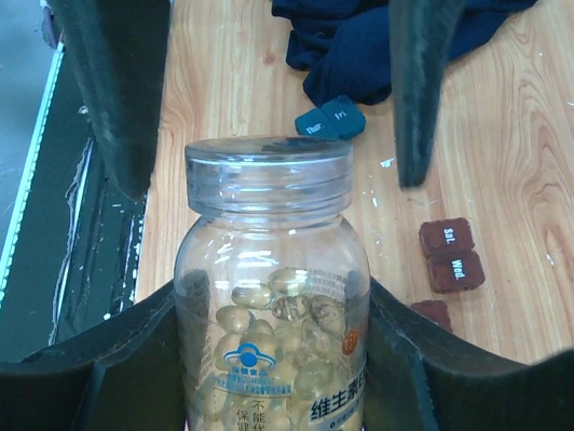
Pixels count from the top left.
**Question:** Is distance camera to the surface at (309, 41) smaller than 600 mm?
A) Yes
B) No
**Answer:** A

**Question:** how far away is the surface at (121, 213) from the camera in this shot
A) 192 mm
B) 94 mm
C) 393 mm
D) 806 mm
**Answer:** C

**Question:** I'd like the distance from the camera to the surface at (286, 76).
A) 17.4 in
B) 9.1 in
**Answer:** A

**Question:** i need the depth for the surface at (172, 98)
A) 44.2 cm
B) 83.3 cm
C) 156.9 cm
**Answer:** A

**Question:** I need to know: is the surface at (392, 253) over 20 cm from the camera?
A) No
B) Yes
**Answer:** B

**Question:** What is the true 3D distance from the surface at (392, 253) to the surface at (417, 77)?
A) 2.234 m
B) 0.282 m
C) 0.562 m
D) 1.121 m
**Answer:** B

